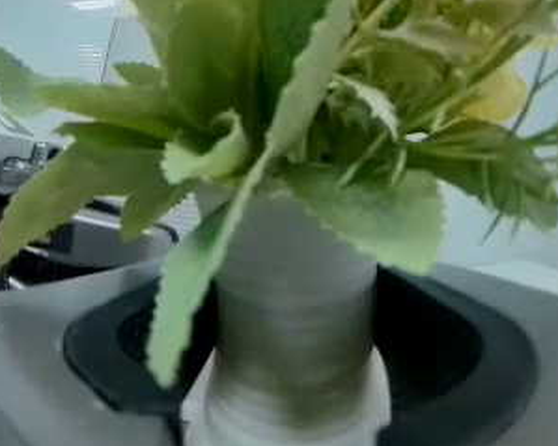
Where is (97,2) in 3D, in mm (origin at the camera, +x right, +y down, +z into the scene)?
(-839, -895, 863)

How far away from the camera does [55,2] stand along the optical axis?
0.87 m

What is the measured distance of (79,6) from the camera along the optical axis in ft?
2.86

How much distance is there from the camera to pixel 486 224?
3.321 feet

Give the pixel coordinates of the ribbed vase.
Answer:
[284,379]

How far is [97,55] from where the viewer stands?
91.4cm

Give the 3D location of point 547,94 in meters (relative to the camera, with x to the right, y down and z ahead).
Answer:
(1.231, -0.472, 0.880)

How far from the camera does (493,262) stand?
103.7cm

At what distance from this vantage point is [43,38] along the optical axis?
0.91 metres

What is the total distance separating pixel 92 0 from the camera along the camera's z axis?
862mm

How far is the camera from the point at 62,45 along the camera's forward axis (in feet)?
3.01
